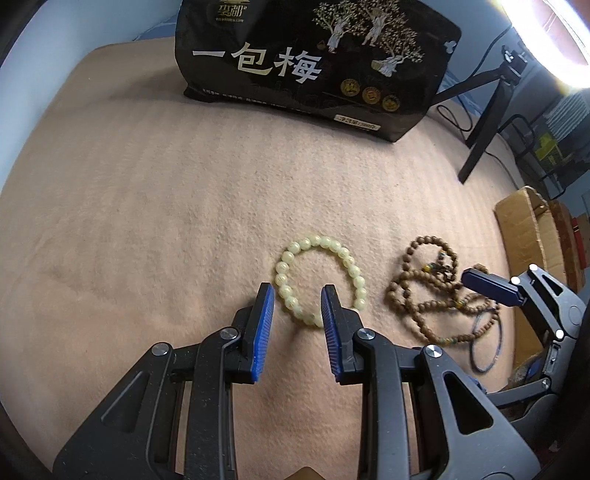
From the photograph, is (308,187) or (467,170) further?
(467,170)

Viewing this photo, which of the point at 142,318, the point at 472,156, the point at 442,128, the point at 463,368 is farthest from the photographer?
the point at 442,128

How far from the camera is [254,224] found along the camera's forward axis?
0.473 feet

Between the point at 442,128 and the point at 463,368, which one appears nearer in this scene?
the point at 463,368

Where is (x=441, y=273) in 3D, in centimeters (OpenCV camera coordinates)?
(12.3, 3.4, 16.1)

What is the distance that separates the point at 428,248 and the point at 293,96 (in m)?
0.177

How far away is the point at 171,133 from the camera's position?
0.512 feet

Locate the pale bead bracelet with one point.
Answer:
(320,275)

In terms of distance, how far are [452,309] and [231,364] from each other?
0.181 m

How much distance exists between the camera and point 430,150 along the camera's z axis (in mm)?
233

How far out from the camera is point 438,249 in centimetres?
17.4

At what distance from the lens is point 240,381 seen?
6.5 centimetres

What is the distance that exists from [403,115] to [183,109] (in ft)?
0.672

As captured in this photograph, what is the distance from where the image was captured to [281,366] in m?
0.115

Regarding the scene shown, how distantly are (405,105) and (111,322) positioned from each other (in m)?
0.282

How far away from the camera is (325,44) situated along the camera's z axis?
135 mm

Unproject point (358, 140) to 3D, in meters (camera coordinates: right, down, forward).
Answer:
(0.060, -0.089, 0.200)

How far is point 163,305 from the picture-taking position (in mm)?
112
